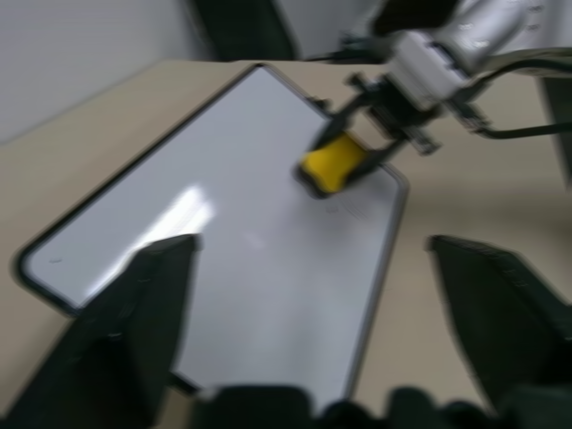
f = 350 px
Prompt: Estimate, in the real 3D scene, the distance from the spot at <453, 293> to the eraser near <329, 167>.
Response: 21.5 cm.

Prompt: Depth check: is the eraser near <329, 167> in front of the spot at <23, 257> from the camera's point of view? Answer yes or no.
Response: No.

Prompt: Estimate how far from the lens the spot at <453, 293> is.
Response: 9.0 cm.

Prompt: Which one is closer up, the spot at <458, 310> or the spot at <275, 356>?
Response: The spot at <458, 310>.

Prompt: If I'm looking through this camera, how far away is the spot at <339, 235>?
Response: 28.8 cm.

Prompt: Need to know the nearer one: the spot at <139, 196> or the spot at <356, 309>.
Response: The spot at <139, 196>.

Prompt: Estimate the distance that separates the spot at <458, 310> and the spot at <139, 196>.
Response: 18.0 cm.

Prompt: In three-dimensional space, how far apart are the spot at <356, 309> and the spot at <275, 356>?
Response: 8.1 cm.

